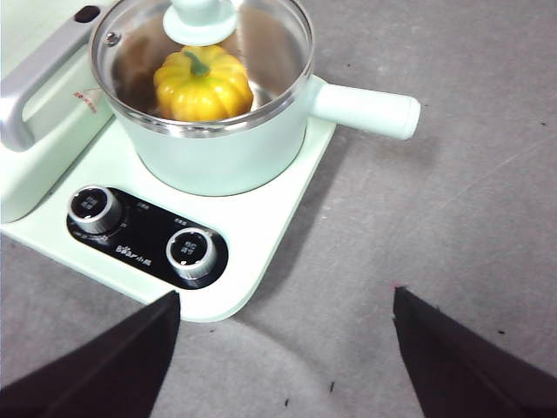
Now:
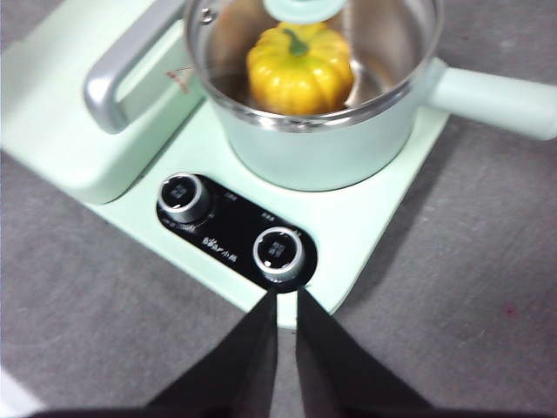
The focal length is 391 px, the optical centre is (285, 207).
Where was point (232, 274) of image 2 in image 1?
[148, 277]
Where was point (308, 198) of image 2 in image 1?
[218, 203]
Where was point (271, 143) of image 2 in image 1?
[177, 150]
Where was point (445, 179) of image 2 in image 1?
[338, 183]
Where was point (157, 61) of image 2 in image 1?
[63, 82]
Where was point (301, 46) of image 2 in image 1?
[202, 67]
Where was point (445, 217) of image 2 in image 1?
[340, 214]
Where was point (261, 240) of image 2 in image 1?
[173, 241]
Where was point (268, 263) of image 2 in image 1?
[182, 262]
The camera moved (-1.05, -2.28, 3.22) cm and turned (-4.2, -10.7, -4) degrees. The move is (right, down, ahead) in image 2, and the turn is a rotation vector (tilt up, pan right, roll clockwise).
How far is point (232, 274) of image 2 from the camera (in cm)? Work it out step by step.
In image 1: (148, 277)
Lens distortion: small
Without the rotation = (148, 277) rotated by (4.2, 10.7, 4) degrees = (223, 238)
Shift in y = 238 - 274 = -36 px
Pixels from centre = 238 - 207 = 31 px
Depth = (focal length * move down - pixels from centre * move ahead) / shift = (391 * (-2.28) - 31 * 3.22) / (-36) = (-891.48 - 99.82) / (-36) = -991.3 / (-36) = 27.5 cm
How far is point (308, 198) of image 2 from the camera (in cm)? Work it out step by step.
In image 1: (218, 203)
Lens distortion: small
Without the rotation = (218, 203) rotated by (4.2, 10.7, 4) degrees = (293, 172)
Shift in y = 172 - 198 = -26 px
Pixels from centre = 172 - 207 = -35 px
Depth = (focal length * move down - pixels from centre * move ahead) / shift = (391 * (-2.28) - (-35) * 3.22) / (-26) = (-891.48 - (-112.7)) / (-26) = -778.78 / (-26) = 30.0 cm
